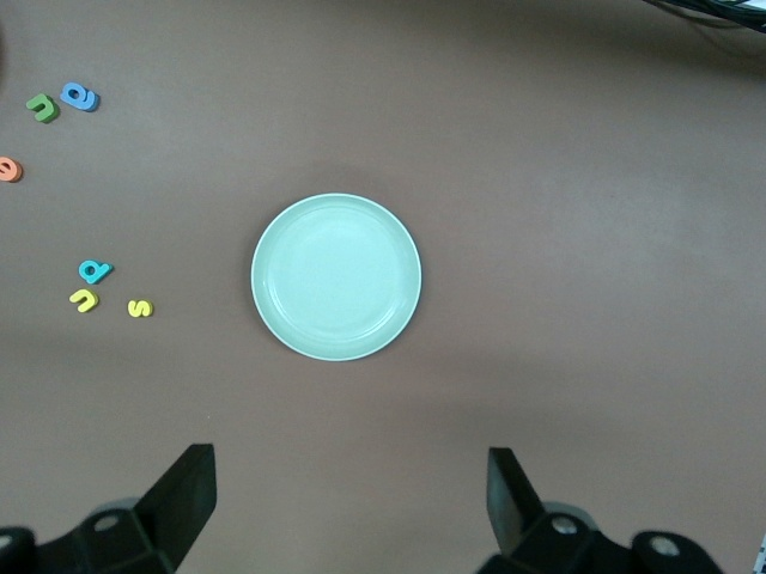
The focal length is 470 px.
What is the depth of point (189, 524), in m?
0.131
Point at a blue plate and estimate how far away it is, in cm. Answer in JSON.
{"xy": [336, 262], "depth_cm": 56.2}
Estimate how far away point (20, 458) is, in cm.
56.1
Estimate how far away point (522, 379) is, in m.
0.606
